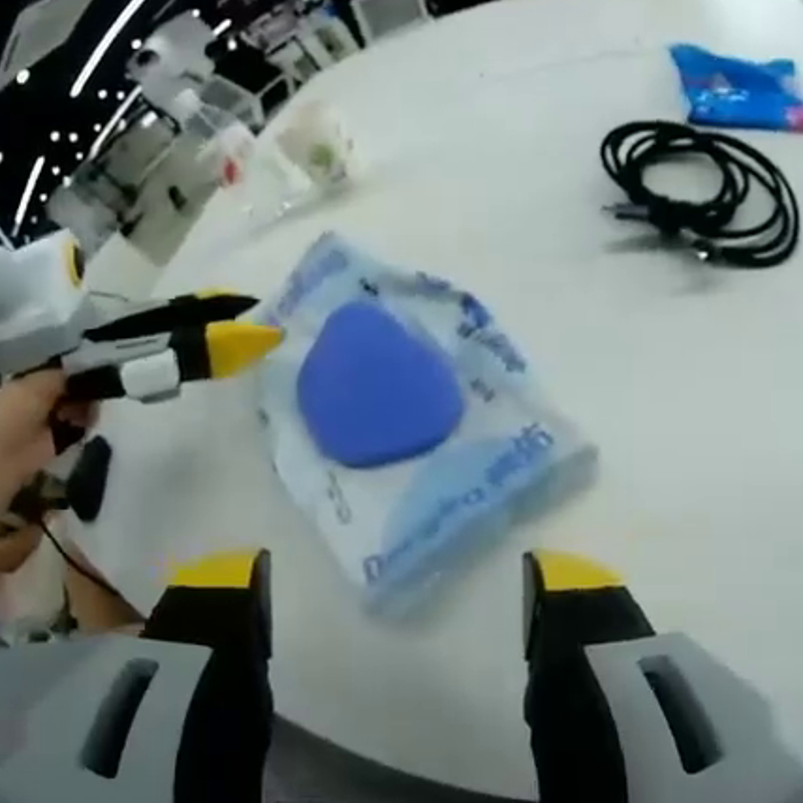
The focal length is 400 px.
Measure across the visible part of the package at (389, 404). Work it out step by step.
Real span ≈ 13.1 cm
Edges: (282, 480), (501, 327)
Span in the image = √((501 − 282)² + (480 − 327)²) = 267 px
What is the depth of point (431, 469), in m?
0.161
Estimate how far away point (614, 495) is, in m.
0.125
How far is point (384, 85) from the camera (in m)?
0.481
